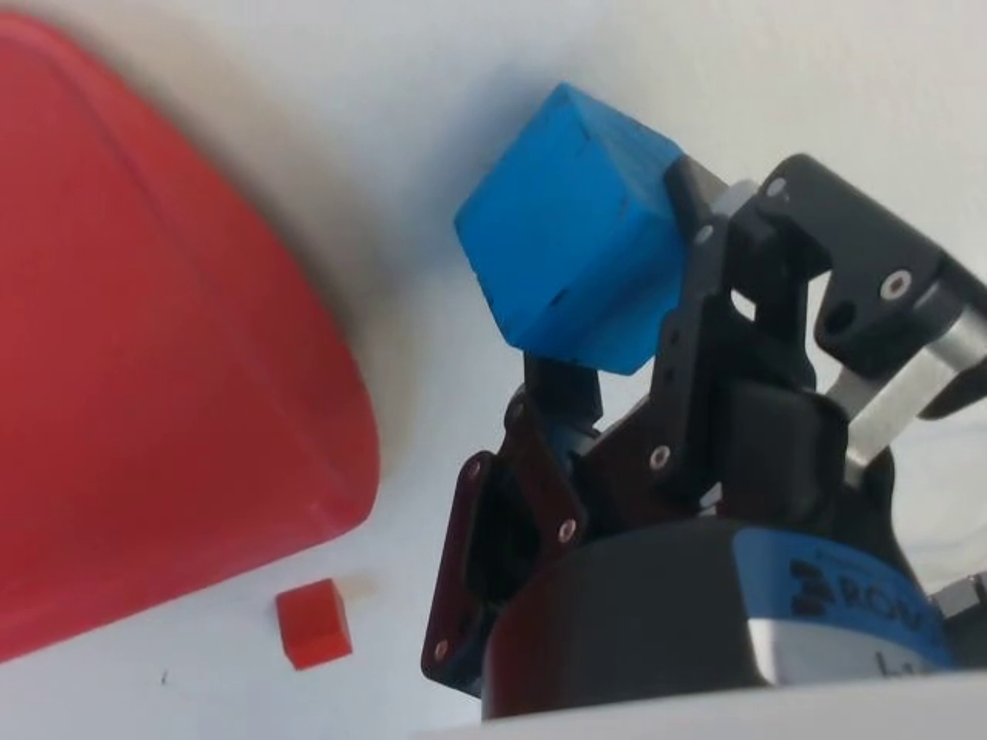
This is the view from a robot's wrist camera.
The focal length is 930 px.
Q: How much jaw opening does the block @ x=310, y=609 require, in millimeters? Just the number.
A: 31
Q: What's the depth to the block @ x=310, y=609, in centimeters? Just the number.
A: 46.1
